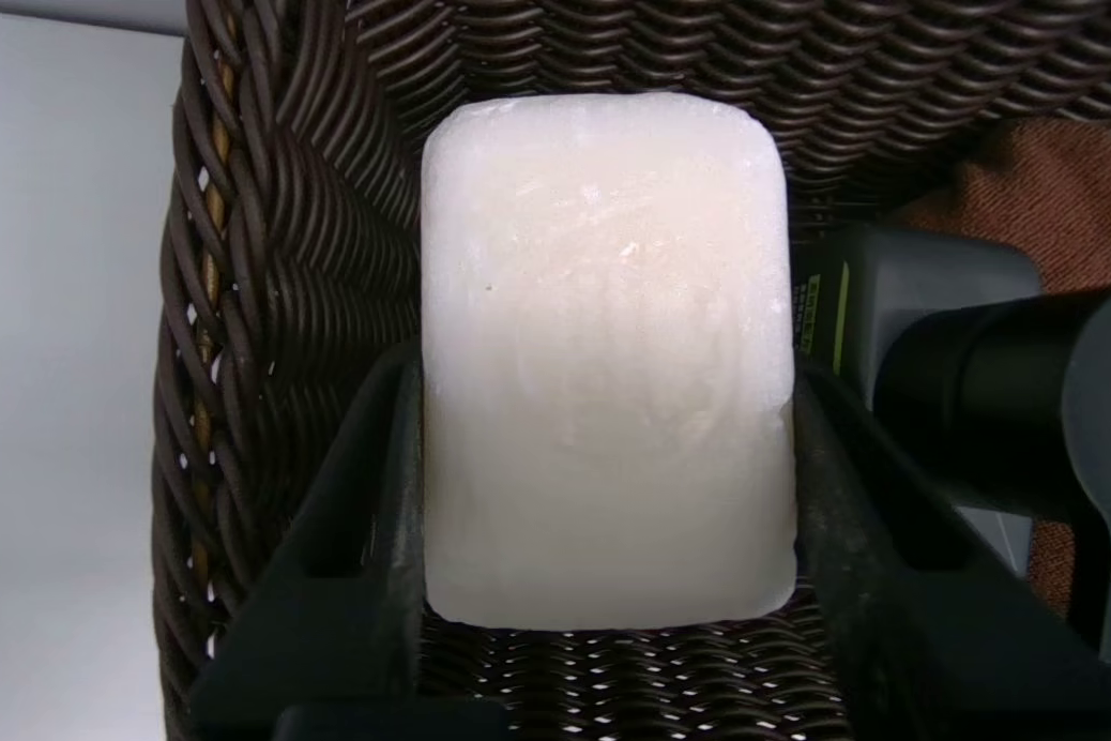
Q: Tell me if the white waxy rounded block is wider than 0.034 meters. Yes or no?
A: yes
